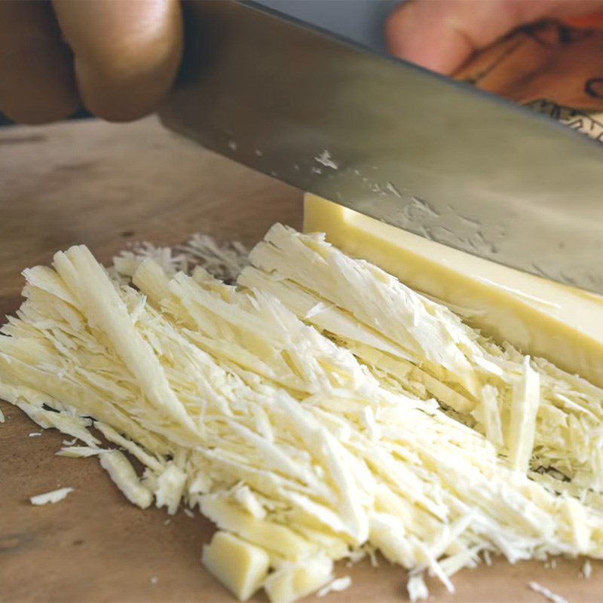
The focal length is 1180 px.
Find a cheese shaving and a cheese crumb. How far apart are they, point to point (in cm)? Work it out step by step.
Cheese shaving: at (125, 478), depth ≈ 25.6 cm
Cheese crumb: at (50, 497), depth ≈ 25.3 cm
Offset across the image ≈ 1.6 cm
Depth offset = 25.6 − 25.3 = 0.3 cm
Total distance = √(offset across the image² + depth offset²) = √(1.6² + 0.3²) = 1.6 cm
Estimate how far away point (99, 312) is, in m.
0.28
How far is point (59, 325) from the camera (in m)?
0.29
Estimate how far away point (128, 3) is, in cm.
29.7
